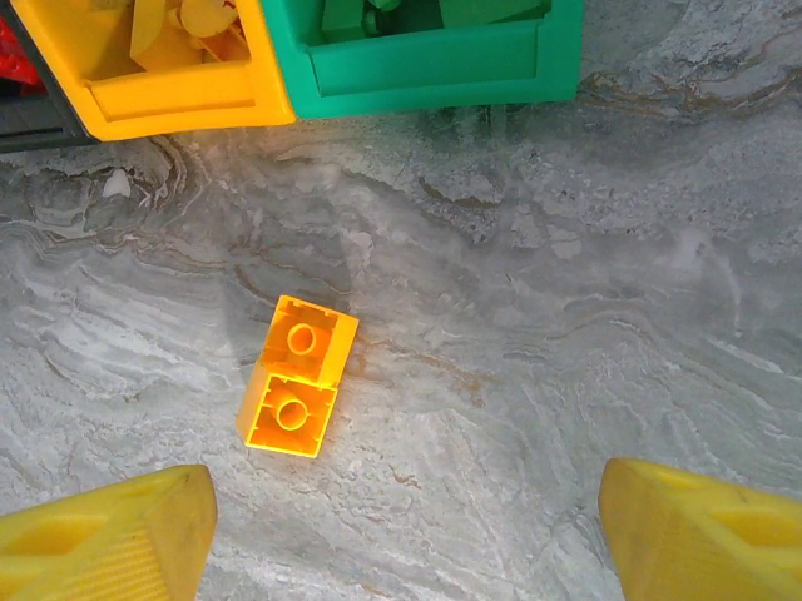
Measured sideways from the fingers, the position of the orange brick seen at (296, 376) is 4.5 centimeters left.
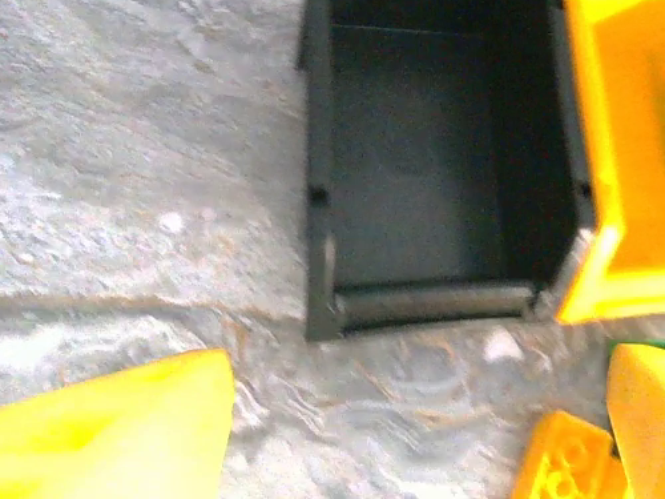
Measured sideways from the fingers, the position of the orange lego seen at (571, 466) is 7.6 centimeters right.
